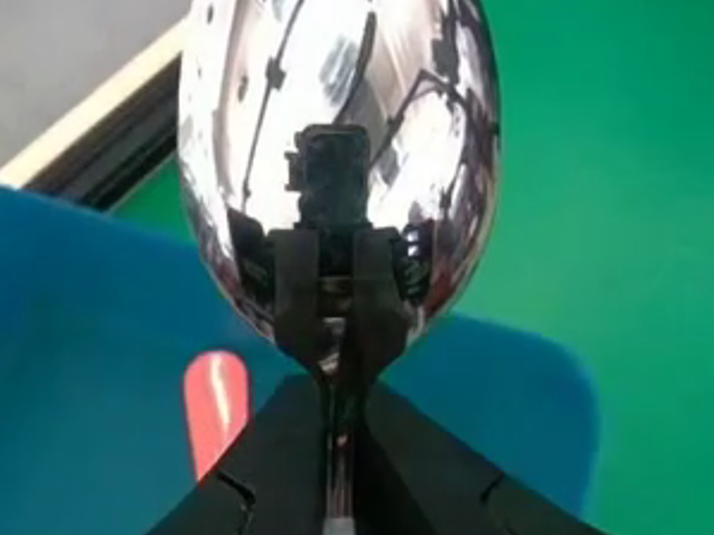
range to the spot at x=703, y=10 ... 0.329 m
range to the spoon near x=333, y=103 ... 0.077 m
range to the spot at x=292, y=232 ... 0.077 m
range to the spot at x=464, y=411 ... 0.216 m
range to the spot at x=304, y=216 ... 0.077 m
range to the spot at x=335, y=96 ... 0.077 m
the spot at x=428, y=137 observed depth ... 0.078 m
